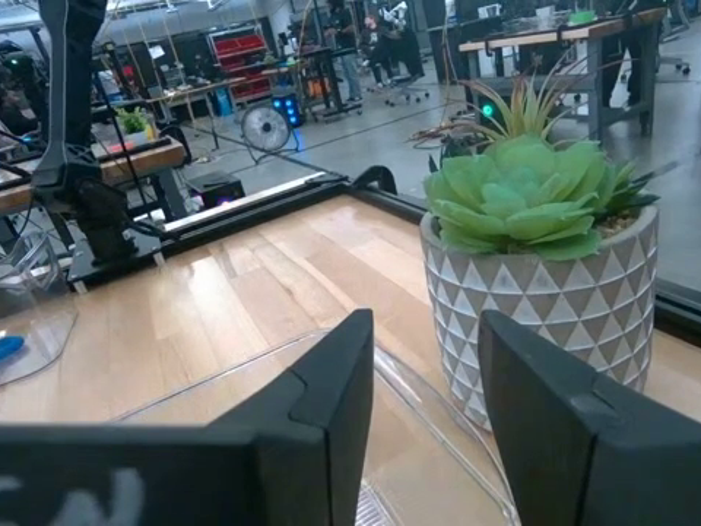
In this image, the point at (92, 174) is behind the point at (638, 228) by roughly 17.6 inches.
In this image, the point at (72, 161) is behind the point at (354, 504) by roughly 21.7 inches.
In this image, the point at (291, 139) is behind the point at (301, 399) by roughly 158.8 inches.
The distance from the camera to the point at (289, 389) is 2.7 inches.
